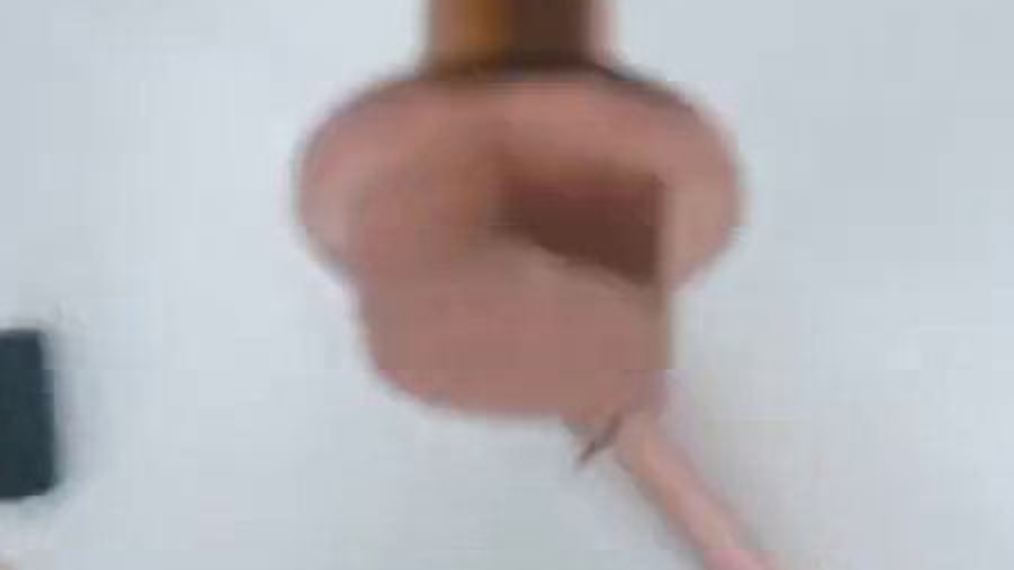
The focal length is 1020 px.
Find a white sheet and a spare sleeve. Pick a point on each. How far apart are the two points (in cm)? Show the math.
White sheet: pixel (1010, 179), depth ≈ 40.5 cm
Spare sleeve: pixel (7, 411), depth ≈ 30.0 cm
Gap in the image plane ≈ 34.7 cm
Depth gap = 40.5 − 30.0 = 10.5 cm
Straight-line distance = √(gap in the image plane² + depth gap²) = √(34.7² + 10.5²) = 36.3 cm
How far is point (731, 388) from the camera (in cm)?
36.3
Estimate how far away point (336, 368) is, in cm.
33.4
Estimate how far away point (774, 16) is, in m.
0.392
